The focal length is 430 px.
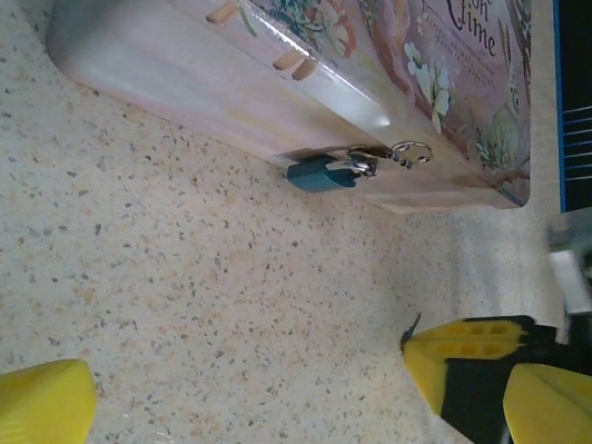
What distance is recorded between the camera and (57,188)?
0.496 feet

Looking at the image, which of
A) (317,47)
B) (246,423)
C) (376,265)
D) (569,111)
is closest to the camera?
(317,47)

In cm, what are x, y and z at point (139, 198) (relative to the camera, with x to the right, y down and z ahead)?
(-6.3, -0.9, 17.3)

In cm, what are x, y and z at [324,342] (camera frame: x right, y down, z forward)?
(1.6, 6.8, 24.6)

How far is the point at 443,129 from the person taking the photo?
178 millimetres

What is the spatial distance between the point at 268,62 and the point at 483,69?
13.8 cm

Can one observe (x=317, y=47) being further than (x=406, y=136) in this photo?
No

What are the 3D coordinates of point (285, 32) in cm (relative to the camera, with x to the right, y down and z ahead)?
(-0.3, -5.0, 11.4)

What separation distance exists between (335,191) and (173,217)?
0.110m

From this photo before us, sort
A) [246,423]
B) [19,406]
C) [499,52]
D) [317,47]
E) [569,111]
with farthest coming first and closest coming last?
[569,111]
[499,52]
[246,423]
[317,47]
[19,406]

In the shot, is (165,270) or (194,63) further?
(165,270)

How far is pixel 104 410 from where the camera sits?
15.8cm

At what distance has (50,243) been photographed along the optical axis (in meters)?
0.149

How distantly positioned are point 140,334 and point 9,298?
49 millimetres

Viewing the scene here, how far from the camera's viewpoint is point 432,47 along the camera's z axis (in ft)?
0.581

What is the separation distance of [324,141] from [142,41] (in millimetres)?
83

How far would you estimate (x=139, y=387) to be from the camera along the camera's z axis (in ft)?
0.551

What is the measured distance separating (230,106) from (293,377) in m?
0.144

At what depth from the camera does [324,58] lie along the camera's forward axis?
125mm

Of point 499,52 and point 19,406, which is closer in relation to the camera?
point 19,406

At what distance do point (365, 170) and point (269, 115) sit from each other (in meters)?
0.053

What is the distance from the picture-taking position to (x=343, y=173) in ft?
0.645

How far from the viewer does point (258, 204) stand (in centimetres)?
21.7
